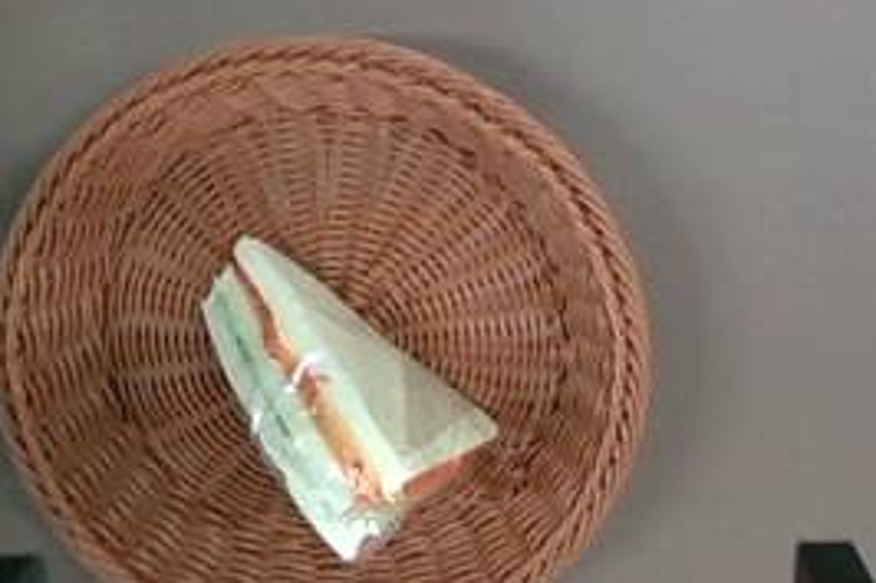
If you measured both the sandwich and the round reddish-brown basket at (x=103, y=209), which would turn out narrower? Answer: sandwich
Can you tell me if the sandwich is right or left of the round reddish-brown basket at (x=103, y=209) in this shot? Answer: right
in the photo, does the round reddish-brown basket at (x=103, y=209) have to go down or up to get to the sandwich? Answer: down
